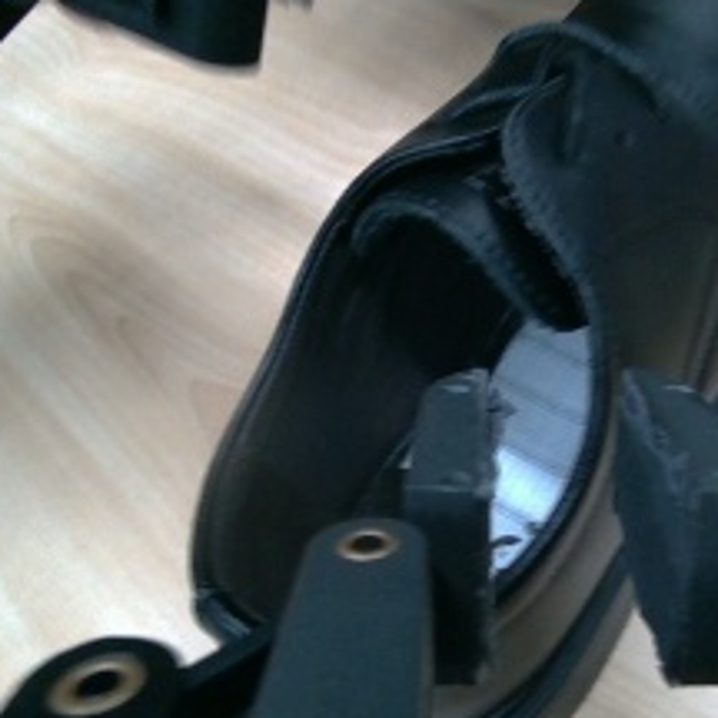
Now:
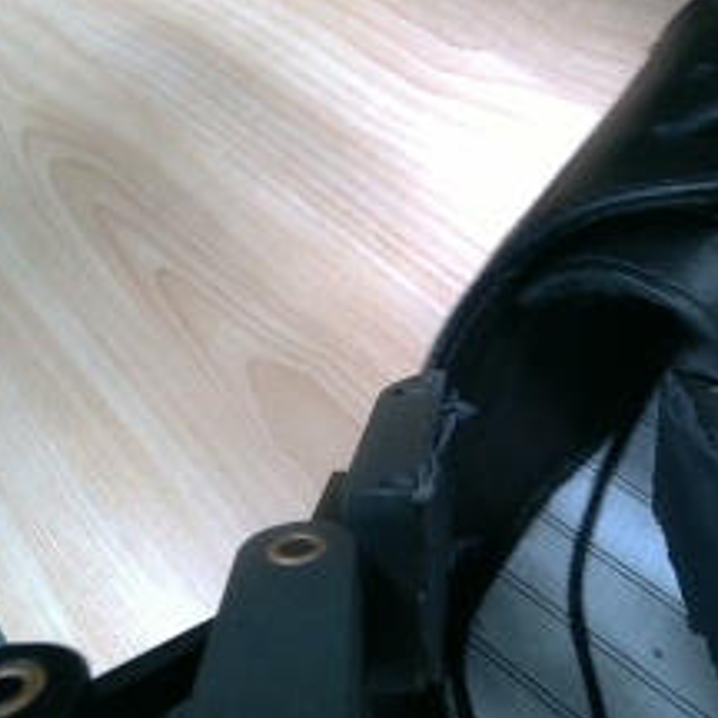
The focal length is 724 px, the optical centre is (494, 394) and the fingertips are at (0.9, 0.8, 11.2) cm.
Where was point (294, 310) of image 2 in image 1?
[230, 339]
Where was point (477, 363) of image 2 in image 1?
[336, 311]
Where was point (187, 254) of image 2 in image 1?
[143, 303]
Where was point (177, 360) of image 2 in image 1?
[131, 388]
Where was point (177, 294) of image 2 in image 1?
[134, 335]
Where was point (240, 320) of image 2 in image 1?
[185, 351]
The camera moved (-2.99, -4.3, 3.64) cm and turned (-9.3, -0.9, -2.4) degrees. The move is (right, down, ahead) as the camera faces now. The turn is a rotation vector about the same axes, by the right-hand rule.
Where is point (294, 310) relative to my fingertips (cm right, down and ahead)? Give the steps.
In image 1: (230, 339)
Lens distortion: small
Corrected for the turn = (230, 339) rotated by (9.3, 0.9, 2.4) degrees = (241, 208)
Disparity in y = 208 - 310 = -102 px
Pixels from centre = 208 - 394 = -186 px
Depth = (focal length * move down - pixels from centre * move ahead) / disparity = (724 * (-4.3) - (-186) * 3.64) / (-102) = (-3113.2 - (-677.04)) / (-102) = -2436.16 / (-102) = 23.9 cm
Right of the camera = (x - centre x) * depth / focal length = (294 - 494) * 23.9 / 724 = -6.6 cm
Down from the camera = (y - centre y) * depth / focal length = (310 - 394) * 23.9 / 724 = -2.8 cm
From the fingertips = (right, down, depth) - fingertips = (-6.6, -2.8, 23.9) - (0.9, 0.8, 11.2) = (-7.5, -3.6, 12.7) cm
Between the fingers? no
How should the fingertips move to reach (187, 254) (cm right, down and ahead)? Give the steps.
In image 1: (143, 303)
Lens distortion: small
Corrected for the turn = (143, 303) rotated by (9.3, 0.9, 2.4) degrees = (151, 166)
Disparity in y = 166 - 254 = -88 px
Pixels from centre = 166 - 394 = -228 px
Depth = (focal length * move down - pixels from centre * move ahead) / disparity = (724 * (-4.3) - (-228) * 3.64) / (-88) = (-3113.2 - (-829.92)) / (-88) = -2283.28 / (-88) = 25.9 cm
Right of the camera = (x - centre x) * depth / focal length = (187 - 494) * 25.9 / 724 = -11.0 cm
Down from the camera = (y - centre y) * depth / focal length = (254 - 394) * 25.9 / 724 = -5.0 cm
From the fingertips = (right, down, depth) - fingertips = (-11.0, -5.0, 25.9) - (0.9, 0.8, 11.2) = (-11.9, -5.8, 14.7) cm
Between the fingers? no
